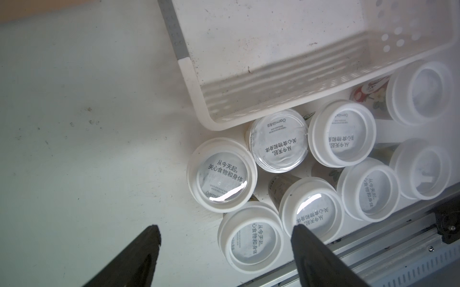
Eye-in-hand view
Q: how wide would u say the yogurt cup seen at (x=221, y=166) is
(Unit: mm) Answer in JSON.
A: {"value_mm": 70}
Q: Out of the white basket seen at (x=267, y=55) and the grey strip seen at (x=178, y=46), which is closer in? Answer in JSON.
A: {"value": "grey strip"}
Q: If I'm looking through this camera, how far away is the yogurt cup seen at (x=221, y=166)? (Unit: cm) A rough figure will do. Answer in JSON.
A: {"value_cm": 16}
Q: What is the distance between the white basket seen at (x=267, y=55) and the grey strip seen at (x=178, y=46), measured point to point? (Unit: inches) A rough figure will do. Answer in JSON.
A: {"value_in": 6}
